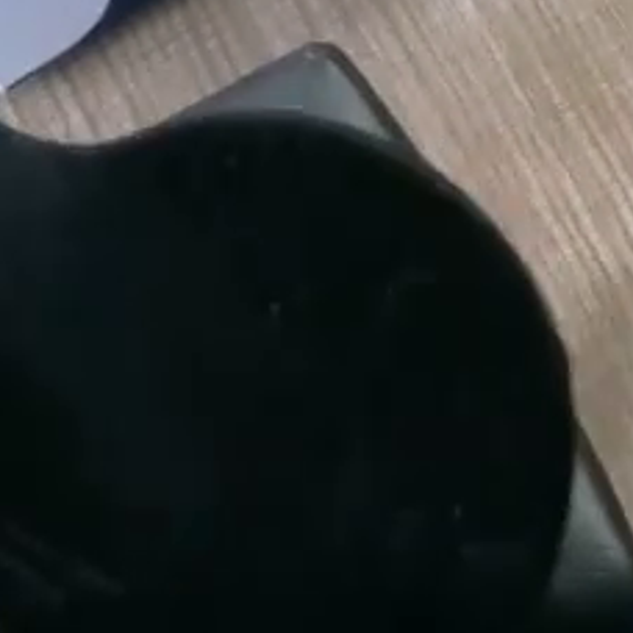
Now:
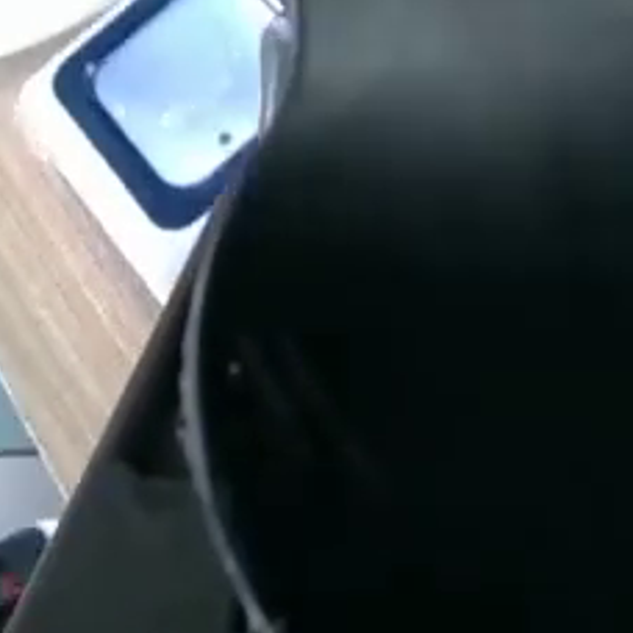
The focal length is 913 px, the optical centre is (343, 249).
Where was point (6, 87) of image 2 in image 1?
out of view
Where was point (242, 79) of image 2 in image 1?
out of view
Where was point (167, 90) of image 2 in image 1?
out of view
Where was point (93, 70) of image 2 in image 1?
out of view
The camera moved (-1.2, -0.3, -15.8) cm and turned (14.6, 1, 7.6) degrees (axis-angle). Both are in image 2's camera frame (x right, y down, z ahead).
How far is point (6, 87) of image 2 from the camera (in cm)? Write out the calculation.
Match in image 1: out of view, so can't triangulate
Estimated depth ≈ 39.5 cm
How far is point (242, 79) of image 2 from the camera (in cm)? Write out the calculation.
Match in image 1: out of view, so can't triangulate
Estimated depth ≈ 31.3 cm
